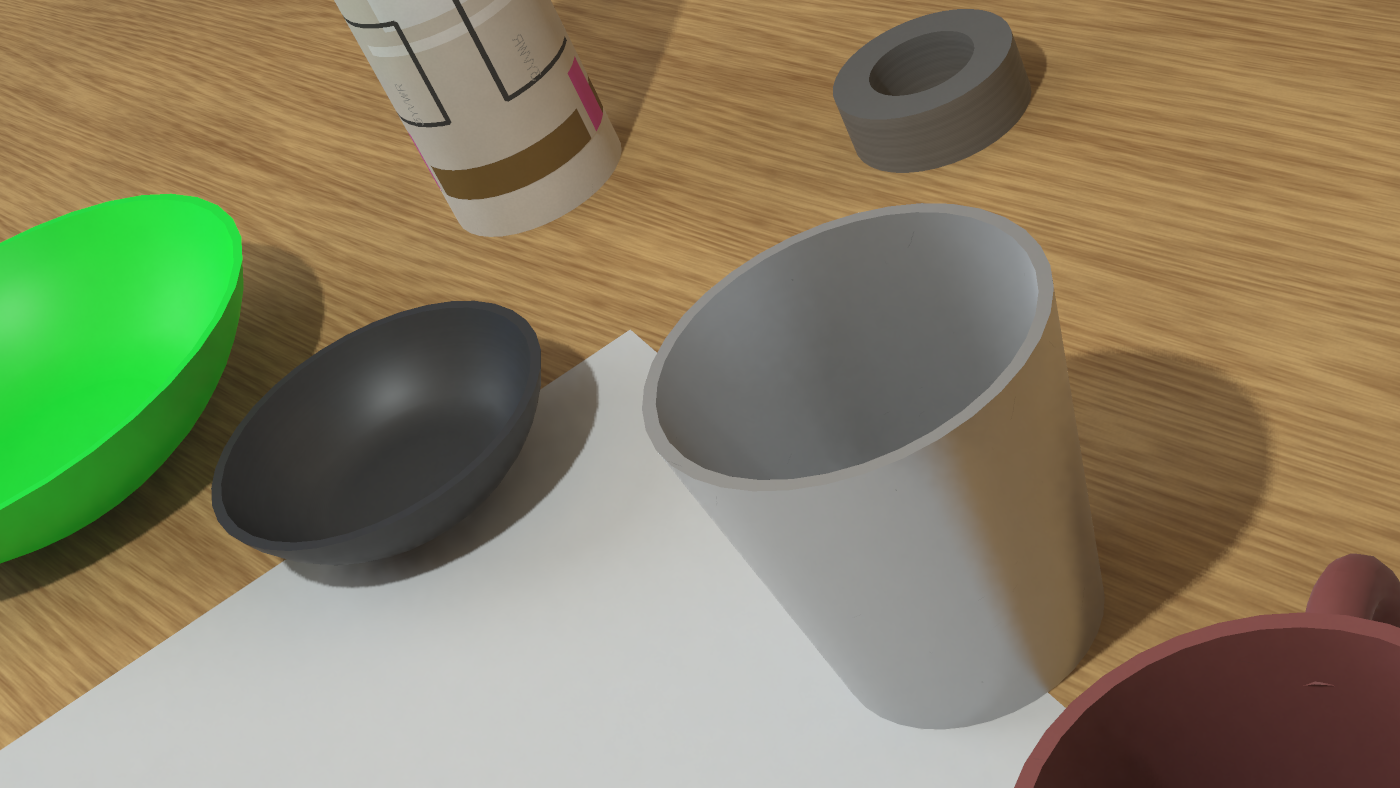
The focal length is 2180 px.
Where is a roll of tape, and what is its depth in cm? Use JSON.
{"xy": [940, 110], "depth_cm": 60.9}
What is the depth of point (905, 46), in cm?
64.5
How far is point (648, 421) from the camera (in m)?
0.433
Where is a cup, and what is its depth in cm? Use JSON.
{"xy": [929, 527], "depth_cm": 40.8}
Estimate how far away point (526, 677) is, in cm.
52.0
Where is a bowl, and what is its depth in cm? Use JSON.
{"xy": [382, 436], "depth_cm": 61.6}
